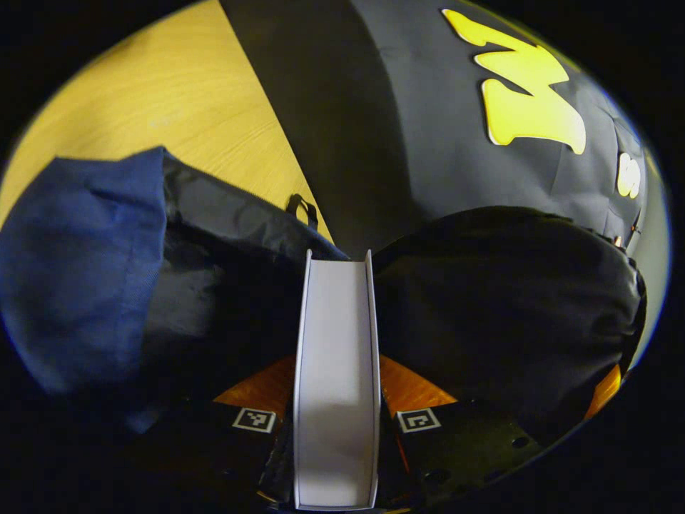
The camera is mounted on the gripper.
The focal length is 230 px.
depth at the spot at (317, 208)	0.446 metres
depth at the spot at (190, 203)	0.104 metres
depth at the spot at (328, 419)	0.076 metres
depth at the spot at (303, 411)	0.078 metres
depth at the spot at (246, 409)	0.065 metres
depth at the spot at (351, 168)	0.374 metres
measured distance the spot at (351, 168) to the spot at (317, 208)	0.118 metres
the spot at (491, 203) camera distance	0.387 metres
